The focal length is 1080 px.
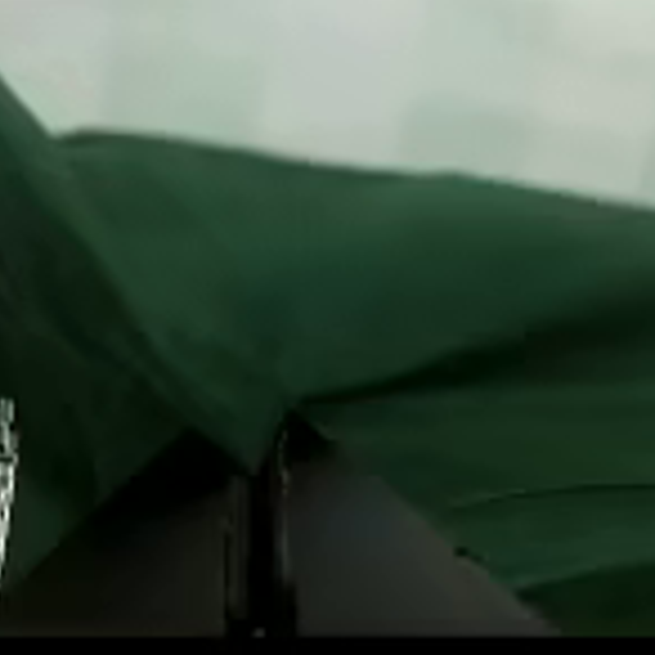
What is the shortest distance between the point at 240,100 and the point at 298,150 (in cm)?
2.0

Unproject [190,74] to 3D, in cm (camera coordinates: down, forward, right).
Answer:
(-6.0, 25.0, -3.2)

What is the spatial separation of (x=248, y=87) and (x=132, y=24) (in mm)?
32

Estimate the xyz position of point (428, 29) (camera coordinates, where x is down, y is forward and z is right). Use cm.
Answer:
(-7.6, 27.2, 2.6)

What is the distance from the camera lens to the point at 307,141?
271mm

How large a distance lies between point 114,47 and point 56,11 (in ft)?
0.050

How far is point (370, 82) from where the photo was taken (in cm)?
27.1

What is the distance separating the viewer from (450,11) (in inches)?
10.77

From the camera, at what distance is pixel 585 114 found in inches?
11.85

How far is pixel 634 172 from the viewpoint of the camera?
31.1 cm

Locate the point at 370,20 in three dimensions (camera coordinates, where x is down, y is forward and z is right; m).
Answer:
(-0.076, 0.265, 0.011)

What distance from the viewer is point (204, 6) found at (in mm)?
247

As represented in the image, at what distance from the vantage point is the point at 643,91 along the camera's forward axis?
30.4 centimetres

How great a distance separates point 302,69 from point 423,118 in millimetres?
39

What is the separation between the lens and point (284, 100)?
0.863 ft

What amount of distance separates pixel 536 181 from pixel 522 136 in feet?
0.042

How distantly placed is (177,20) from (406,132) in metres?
0.068

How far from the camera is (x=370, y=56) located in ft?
0.877
